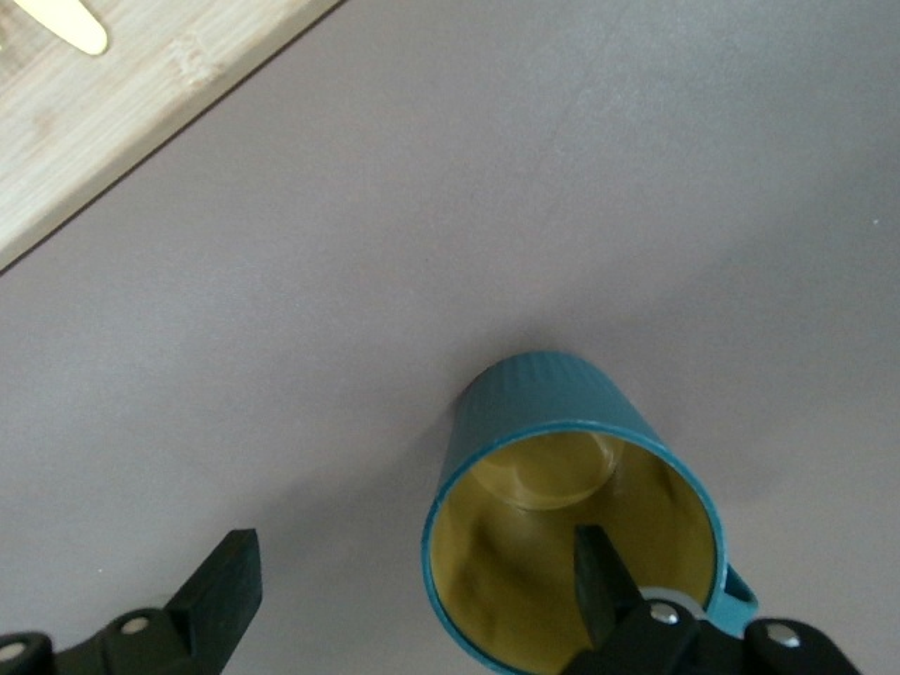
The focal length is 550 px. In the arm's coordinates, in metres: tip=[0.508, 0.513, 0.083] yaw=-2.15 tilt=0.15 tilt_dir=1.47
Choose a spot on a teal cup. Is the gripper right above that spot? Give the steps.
Teal cup: pixel (551, 453)
Spot straight below the gripper: (450, 442)
Offset right in the picture ≈ 0.045 m
Offset up in the picture ≈ -0.004 m
Picture right, in the arm's axes = (cos(yaw), sin(yaw)) = (cos(-2.15), sin(-2.15)) = (-0.547, -0.837)
Picture up, in the arm's axes = (-sin(yaw), cos(yaw)) = (0.837, -0.547)
Move = offset right × picture right + offset up × picture up = 0.045 × (-0.547, -0.837) + (-0.004) × (0.837, -0.547) = (-0.028, -0.035) m
New position = tip + move = (0.508, 0.513) + (-0.028, -0.035) = (0.480, 0.478) m
Distance to move = √((-0.028)² + (-0.035)²) = 0.045 m
Lined up (within 0.02 m)? 0.045 ≥ 0.02, so no
